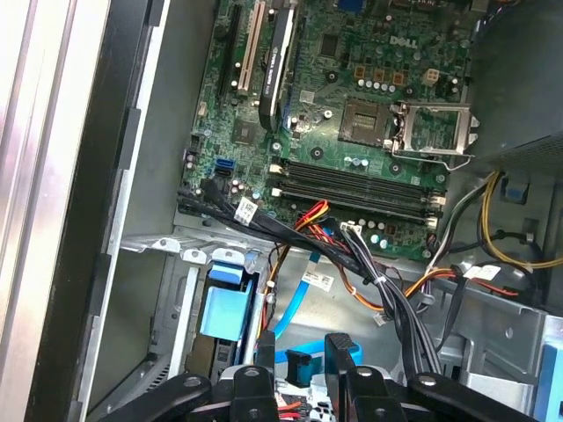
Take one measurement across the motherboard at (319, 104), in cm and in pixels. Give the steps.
True size ≈ 24.7 cm
Opposite edges: (203, 80), (469, 137)
Apparent size = √((469 − 203)² + (137 − 80)²) = 272 px
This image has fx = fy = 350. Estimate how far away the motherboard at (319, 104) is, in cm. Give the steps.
Depth = focal length × true size ÷ apparent size = 350 × 24.7 ÷ 272 = 31.8 cm
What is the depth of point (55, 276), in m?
0.171
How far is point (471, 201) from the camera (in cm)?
31.8
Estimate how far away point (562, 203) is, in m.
0.329
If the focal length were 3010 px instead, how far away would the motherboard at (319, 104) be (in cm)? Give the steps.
Depth = focal length × true size ÷ apparent size = 3010 × 24.7 ÷ 272 = 273.3 cm
